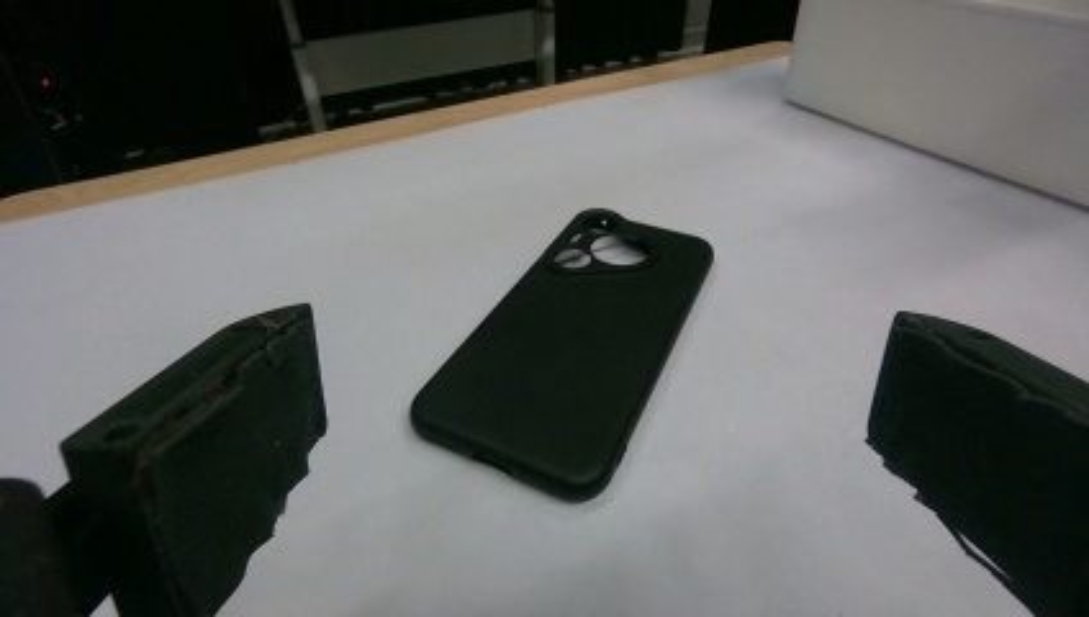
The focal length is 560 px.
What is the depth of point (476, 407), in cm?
19.9
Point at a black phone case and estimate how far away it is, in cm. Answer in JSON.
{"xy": [530, 402], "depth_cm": 20.1}
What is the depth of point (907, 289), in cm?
26.6
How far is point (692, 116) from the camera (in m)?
0.437
